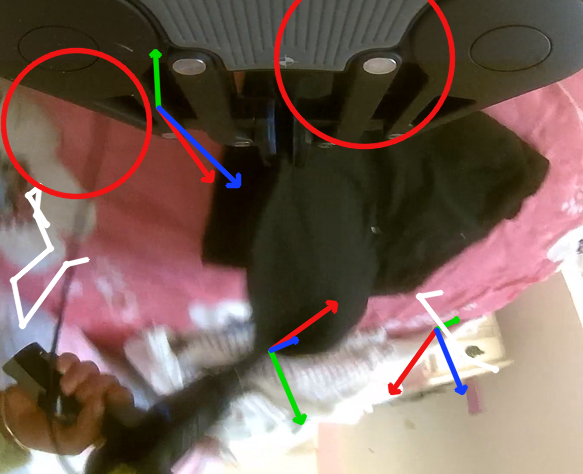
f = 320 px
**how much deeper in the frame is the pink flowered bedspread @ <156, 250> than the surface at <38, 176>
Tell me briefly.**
That's about 2.9 inches.

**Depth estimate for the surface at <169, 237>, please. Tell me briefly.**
Close to 10.9 inches.

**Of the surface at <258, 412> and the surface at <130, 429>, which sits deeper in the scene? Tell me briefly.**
The surface at <258, 412>.

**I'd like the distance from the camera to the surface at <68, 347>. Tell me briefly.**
The surface at <68, 347> sits about 14.8 inches away.

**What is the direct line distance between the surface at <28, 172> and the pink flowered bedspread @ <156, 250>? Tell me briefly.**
It comes to 5.8 inches.

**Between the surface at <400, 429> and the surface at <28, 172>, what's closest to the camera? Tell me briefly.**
The surface at <28, 172> is closer.

